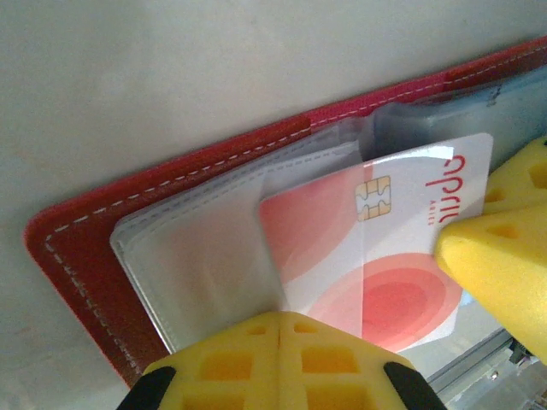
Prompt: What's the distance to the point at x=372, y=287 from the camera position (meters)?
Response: 0.094 meters

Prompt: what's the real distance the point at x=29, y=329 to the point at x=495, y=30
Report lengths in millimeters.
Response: 138 millimeters

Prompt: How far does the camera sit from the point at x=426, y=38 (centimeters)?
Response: 8.4 centimeters

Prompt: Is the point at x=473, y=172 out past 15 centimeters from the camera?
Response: No

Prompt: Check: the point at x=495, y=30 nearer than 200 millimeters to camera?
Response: Yes

